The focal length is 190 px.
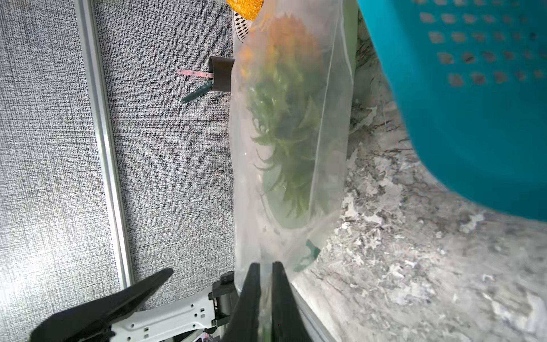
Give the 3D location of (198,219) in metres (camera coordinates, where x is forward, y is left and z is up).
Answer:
(0.735, 0.262, -0.190)

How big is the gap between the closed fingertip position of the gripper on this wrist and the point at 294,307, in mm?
30

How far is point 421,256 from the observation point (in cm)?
18.0

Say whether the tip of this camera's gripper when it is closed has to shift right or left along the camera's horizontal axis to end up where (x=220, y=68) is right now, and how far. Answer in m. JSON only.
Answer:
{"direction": "left", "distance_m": 0.119}

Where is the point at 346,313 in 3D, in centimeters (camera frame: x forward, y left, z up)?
(27.3, -11.4, -19.6)

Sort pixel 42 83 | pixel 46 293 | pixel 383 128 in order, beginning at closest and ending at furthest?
pixel 383 128 < pixel 42 83 < pixel 46 293

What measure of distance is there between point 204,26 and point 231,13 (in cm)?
10.7

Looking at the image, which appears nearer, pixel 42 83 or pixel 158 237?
pixel 42 83

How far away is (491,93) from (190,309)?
51.2 cm

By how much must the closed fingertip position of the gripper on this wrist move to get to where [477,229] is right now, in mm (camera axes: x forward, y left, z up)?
(49, -158, 6)

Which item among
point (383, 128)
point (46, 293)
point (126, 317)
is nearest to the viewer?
point (126, 317)

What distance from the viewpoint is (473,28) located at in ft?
0.268

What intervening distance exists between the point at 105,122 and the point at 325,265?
0.662m

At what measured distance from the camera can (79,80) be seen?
535 mm

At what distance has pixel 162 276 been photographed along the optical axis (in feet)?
0.581

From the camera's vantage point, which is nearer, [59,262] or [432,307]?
[432,307]

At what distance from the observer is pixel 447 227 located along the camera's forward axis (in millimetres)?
161

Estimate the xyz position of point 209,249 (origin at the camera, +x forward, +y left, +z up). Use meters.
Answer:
(0.771, 0.232, -0.314)

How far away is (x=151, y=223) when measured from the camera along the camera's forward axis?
2.175 feet

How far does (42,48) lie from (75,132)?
206 mm

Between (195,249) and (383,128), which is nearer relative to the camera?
(383,128)

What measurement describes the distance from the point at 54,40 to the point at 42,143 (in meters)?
0.259

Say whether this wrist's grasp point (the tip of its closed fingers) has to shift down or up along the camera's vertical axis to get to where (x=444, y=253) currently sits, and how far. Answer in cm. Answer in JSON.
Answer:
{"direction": "down", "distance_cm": 1.9}

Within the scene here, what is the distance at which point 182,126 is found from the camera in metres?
0.671

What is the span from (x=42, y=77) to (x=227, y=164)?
1.795ft

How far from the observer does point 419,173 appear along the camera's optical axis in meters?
0.176

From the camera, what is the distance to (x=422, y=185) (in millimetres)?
174
